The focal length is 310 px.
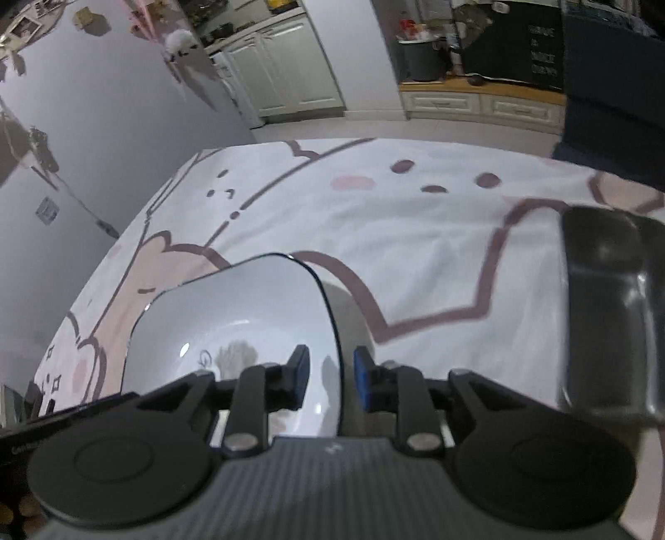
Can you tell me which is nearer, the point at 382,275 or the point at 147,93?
the point at 382,275

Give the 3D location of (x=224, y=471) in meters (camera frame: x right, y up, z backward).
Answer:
(-0.020, -0.034, -0.046)

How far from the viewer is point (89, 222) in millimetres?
595

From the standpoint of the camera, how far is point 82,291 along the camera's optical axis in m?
0.417

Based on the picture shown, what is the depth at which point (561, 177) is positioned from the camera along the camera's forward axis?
0.218m

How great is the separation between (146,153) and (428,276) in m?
0.818

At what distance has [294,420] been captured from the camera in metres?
0.169

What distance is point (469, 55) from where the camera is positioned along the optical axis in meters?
1.247

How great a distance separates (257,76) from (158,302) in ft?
8.026

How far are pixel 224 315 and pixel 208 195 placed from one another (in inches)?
10.48

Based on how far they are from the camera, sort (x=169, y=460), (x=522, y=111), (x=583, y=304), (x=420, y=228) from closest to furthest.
1. (x=169, y=460)
2. (x=583, y=304)
3. (x=420, y=228)
4. (x=522, y=111)

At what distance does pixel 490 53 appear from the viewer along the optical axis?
45.79 inches

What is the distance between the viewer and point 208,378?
0.275 ft

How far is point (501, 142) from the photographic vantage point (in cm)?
133.7

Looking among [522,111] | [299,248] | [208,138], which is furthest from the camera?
[522,111]

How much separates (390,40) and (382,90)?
0.350 m

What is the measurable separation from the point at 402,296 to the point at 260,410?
163 mm

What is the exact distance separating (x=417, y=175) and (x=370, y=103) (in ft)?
6.108

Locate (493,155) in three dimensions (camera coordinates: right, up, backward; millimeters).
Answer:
(163, 130, -265)

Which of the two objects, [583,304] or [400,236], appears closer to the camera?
[583,304]

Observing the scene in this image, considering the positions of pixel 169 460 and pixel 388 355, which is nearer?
pixel 169 460

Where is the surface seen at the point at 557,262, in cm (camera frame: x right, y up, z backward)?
(16.3, 1.5, -18.1)

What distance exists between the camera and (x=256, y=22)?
1.723 meters
